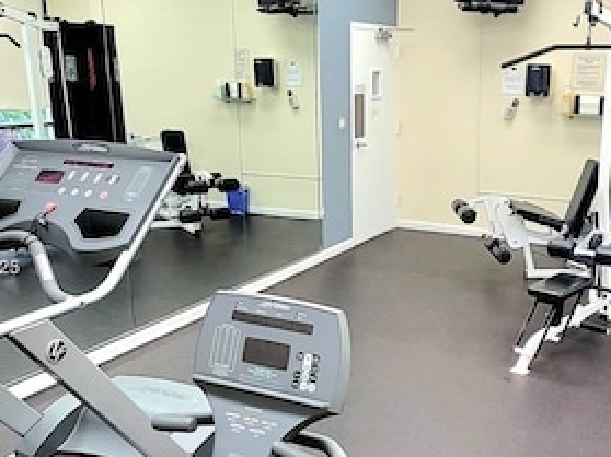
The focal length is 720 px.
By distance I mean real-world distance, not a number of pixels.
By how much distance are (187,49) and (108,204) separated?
2890 millimetres

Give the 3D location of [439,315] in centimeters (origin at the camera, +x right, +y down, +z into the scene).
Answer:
(94, 61, 492)

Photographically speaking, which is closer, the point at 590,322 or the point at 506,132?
the point at 590,322

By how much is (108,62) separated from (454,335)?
2655 mm

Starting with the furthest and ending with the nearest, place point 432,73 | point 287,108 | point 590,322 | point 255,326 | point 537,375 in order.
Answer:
point 432,73 → point 287,108 → point 590,322 → point 537,375 → point 255,326

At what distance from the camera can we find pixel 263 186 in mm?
6086

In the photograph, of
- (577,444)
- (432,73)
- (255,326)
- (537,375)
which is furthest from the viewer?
(432,73)

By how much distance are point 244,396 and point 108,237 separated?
100 cm

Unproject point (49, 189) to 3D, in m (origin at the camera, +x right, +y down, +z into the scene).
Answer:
(-0.82, -0.12, 2.56)

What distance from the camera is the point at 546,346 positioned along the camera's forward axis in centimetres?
432

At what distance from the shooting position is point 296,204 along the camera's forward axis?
6223 millimetres

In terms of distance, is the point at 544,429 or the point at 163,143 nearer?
the point at 544,429

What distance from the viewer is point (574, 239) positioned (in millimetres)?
4413

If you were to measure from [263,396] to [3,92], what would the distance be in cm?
293

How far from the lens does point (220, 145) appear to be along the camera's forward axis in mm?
5579

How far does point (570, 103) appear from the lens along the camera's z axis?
6285 mm

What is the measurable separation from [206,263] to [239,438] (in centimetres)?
420

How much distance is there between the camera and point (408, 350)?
432 centimetres

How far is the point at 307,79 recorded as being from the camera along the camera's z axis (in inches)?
235

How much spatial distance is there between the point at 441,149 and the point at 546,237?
2.48 metres

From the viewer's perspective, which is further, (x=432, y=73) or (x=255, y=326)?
(x=432, y=73)

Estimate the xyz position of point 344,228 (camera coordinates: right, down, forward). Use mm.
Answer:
(381, 4, 6671)

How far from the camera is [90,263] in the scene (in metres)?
2.38
